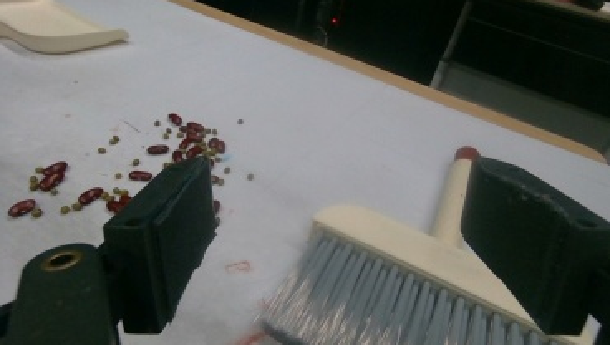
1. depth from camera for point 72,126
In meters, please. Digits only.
0.288
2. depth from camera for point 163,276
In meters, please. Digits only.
0.071
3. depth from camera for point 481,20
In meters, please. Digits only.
1.447
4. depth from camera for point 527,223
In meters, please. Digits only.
0.077
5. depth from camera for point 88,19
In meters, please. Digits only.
0.458
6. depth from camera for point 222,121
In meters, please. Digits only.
0.330
